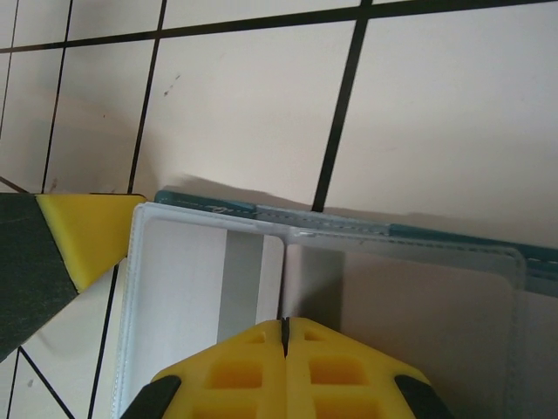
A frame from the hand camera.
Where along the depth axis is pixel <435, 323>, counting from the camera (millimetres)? 81 millimetres
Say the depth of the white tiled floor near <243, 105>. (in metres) 0.12 metres
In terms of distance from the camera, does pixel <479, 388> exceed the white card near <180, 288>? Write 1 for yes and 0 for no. 0
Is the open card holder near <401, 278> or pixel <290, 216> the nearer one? the open card holder near <401, 278>
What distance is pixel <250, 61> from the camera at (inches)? 5 inches
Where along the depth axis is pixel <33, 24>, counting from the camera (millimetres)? 244 millimetres
